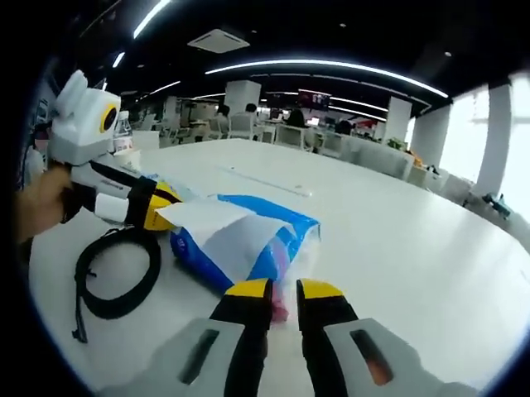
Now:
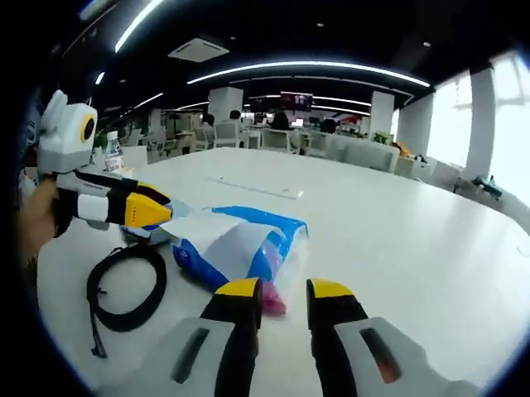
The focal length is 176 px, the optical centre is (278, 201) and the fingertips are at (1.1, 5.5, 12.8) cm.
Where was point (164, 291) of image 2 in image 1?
[156, 280]
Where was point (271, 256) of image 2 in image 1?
[278, 255]
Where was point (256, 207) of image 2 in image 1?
[267, 198]
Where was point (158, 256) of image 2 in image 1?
[154, 242]
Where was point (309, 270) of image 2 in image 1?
[317, 272]
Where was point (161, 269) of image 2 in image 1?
[155, 256]
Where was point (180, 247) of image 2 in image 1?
[179, 235]
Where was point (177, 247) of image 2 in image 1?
[175, 235]
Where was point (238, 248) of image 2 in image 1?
[243, 243]
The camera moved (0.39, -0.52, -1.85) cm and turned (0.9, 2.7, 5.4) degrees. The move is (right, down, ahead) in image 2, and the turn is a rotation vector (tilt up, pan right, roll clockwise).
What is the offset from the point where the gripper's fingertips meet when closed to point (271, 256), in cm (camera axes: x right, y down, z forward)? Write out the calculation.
In image 1: (278, 255)
Lens distortion: small
With the camera's turn undone = (278, 255) rotated by (-0.9, -2.7, -5.4) degrees = (275, 258)
Shift in x = 275 - 271 = 4 px, too small to triangulate
Depth ~ 14.6 cm
Right of the camera = (x - centre x) * depth / focal length = (271 - 278) * 14.6 / 176 = -0.6 cm
Down from the camera = (y - centre y) * depth / focal length = (256 - 201) * 14.6 / 176 = 4.6 cm
From the fingertips = (right, down, depth) - fingertips = (-0.6, 4.6, 14.6) - (1.1, 5.5, 12.8) = (-1.7, -0.9, 1.8) cm
Is that point where the fingertips would close? no
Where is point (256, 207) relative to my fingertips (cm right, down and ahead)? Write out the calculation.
In image 1: (267, 198)
Lens distortion: small
With the camera's turn undone = (267, 198) rotated by (-0.9, -2.7, -5.4) degrees = (259, 202)
Shift in y = 202 - 207 = -5 px, too small to triangulate
Depth ~ 35.7 cm
Right of the camera ~ -4.6 cm
Down from the camera ~ 1.1 cm
From the fingertips = (right, down, depth) - fingertips = (-4.6, 1.1, 35.7) - (1.1, 5.5, 12.8) = (-5.7, -4.4, 22.9) cm
Is that point where the fingertips would close? no
